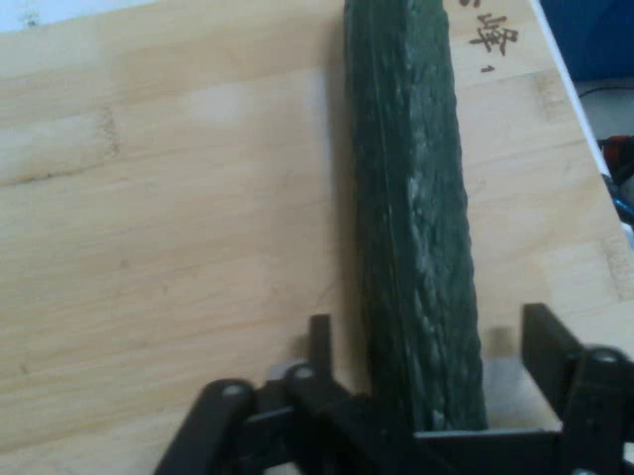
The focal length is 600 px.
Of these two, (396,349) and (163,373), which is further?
(163,373)

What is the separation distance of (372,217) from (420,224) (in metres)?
0.02

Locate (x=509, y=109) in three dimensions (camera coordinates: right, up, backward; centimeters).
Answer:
(7.9, 5.2, -24.7)

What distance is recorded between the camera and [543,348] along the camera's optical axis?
0.17 m

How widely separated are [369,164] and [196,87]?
0.09 meters

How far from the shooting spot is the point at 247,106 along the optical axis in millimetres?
241

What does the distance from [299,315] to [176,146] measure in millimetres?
82

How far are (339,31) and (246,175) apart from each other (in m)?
0.07

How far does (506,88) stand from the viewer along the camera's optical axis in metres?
0.25

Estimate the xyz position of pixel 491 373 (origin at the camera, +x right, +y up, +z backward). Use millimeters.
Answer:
(62, -49, -214)

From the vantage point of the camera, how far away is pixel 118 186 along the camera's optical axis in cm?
23.1

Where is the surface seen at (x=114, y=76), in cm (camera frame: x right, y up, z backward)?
(-8.2, 6.5, -24.3)

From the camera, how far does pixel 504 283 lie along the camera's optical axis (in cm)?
22.5

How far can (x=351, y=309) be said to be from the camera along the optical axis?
0.22 meters

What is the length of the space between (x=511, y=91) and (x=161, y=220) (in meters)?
0.15

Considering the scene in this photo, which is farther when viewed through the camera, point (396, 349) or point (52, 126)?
point (52, 126)

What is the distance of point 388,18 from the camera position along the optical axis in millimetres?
209

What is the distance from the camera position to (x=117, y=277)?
222 mm

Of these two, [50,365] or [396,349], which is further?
[50,365]

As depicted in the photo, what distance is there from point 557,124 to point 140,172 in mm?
168

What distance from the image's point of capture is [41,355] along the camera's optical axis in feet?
0.70
